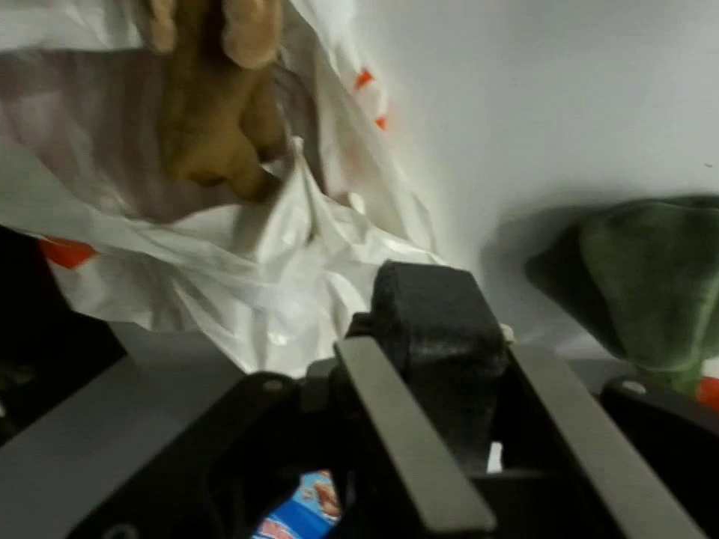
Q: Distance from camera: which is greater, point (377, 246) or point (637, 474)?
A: Point (377, 246) is the more distant one.
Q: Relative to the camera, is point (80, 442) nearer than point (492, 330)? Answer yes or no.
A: no
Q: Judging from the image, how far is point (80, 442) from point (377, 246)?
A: Close to 1.240 m.
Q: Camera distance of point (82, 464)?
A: 1.219 m.
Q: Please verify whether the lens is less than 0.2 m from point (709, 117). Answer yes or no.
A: no
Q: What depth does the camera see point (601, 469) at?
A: Maybe 0.090 m.
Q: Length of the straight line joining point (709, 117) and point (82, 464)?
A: 1.346 m or so.
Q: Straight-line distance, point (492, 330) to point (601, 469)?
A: Straight line: 0.047 m.
